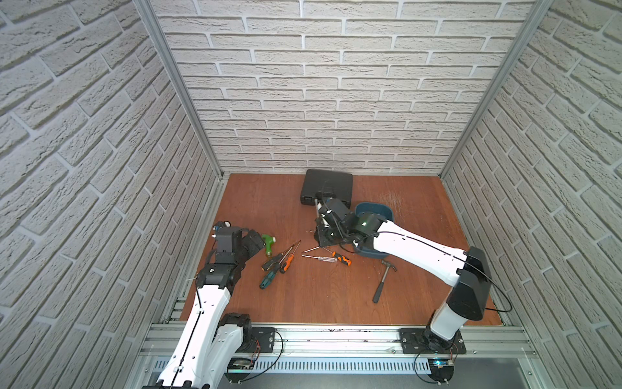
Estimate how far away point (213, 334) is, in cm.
47.8
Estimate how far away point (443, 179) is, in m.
1.257
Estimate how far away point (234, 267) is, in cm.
57.4
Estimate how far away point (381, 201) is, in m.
1.124
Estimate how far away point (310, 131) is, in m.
1.073
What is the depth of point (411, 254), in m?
0.500
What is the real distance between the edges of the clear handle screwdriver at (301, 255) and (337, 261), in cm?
14.3
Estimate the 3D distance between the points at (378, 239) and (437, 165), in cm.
89.5
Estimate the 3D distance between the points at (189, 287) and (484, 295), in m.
0.918
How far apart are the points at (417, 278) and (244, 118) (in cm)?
97.0
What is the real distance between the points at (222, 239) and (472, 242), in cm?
103.2
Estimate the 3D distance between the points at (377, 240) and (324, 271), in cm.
43.5
